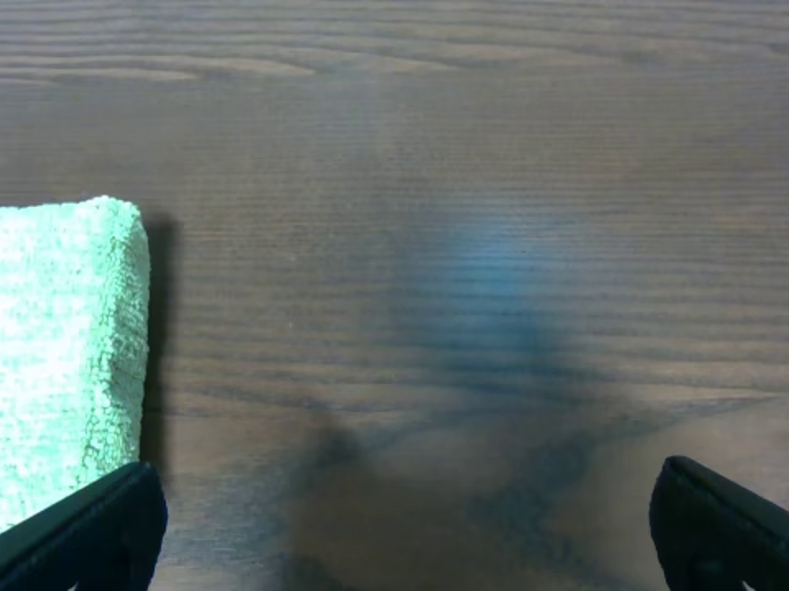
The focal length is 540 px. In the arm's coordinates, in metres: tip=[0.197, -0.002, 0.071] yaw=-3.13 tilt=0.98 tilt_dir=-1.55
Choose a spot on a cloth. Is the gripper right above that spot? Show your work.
Cloth: at (9, 286)
Going straight down, the gripper lands at: (396, 537)
Error right in the image ≈ -0.125 m
Error up in the image ≈ 0.069 m
Image right, in the arm's axes = (cos(yaw), sin(yaw)) = (cos(-3.13), sin(-3.13)) = (-1.000, -0.012)
Image up, in the arm's axes = (-sin(yaw), cos(yaw)) = (0.012, -1.000)
Move = error right × image right + error up × image up = -0.125 × (-1.000, -0.012) + 0.069 × (0.012, -1.000) = (0.126, -0.068) m
Target = tip + move = (0.197, -0.002) + (0.126, -0.068) = (0.323, -0.070) m
Distance to move = √(0.126² + (-0.068)²) = 0.143 m
Lined up (within 0.02 m)? 0.143 ≥ 0.02, so no
